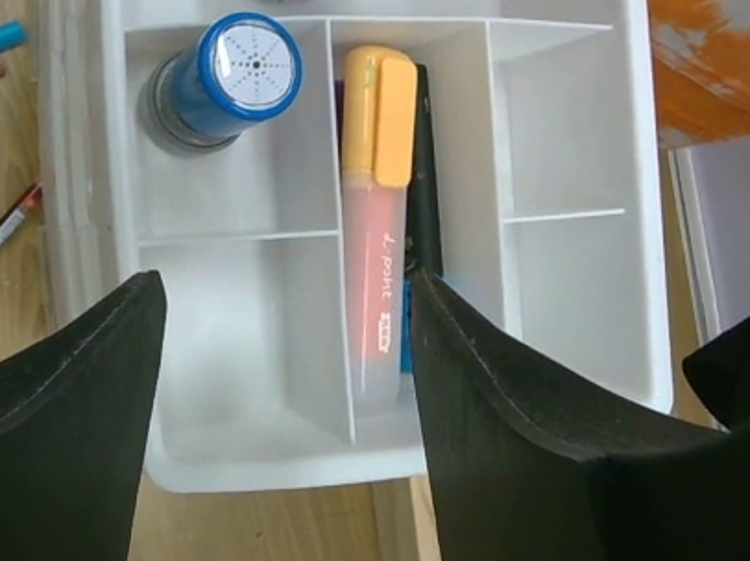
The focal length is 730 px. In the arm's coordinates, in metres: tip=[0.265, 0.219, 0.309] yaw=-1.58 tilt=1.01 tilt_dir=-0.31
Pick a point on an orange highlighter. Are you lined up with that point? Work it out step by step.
Orange highlighter: pixel (379, 74)
Spot straight below the gripper: (173, 274)
Offset right in the picture ≈ 0.056 m
Offset up in the picture ≈ 0.062 m
Picture right, in the arm's axes = (cos(yaw), sin(yaw)) = (cos(-1.58), sin(-1.58)) = (-0.009, -1.000)
Picture up, in the arm's axes = (-sin(yaw), cos(yaw)) = (1.000, -0.009)
Move = offset right × picture right + offset up × picture up = 0.056 × (-0.009, -1.000) + 0.062 × (1.000, -0.009) = (0.061, -0.057) m
Goal = tip + move = (0.265, 0.219) + (0.061, -0.057) = (0.326, 0.162) m
Distance to move = √(0.061² + (-0.057)²) = 0.083 m
Lined up (within 0.02 m)? 0.083 ≥ 0.02, so no
